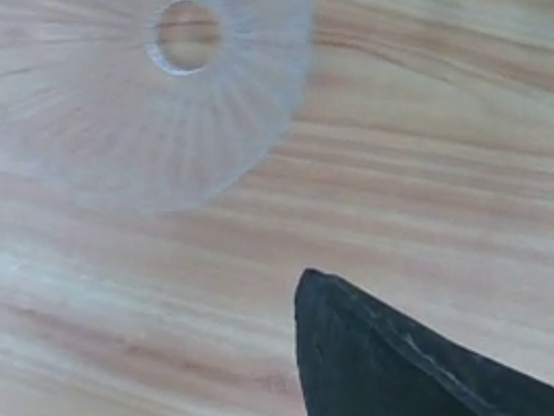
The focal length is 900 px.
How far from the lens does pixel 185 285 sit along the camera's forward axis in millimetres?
339

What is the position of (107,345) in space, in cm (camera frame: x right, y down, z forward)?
(-6.7, 5.4, 34.9)

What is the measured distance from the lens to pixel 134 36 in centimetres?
32.1

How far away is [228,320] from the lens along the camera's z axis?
1.116 ft

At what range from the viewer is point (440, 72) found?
31.2 cm

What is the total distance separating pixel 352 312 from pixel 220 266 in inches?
8.36

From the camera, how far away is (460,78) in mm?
311

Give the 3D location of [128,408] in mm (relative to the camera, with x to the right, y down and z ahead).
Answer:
(-59, 79, 354)

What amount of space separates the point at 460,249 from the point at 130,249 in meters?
0.115

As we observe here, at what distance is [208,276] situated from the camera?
33.7 centimetres

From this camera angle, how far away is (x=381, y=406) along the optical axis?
0.377ft

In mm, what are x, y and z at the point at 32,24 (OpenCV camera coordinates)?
(-91, -69, 324)

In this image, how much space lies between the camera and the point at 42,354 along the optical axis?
354mm

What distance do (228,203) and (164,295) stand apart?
44 mm

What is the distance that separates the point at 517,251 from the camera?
12.66 inches
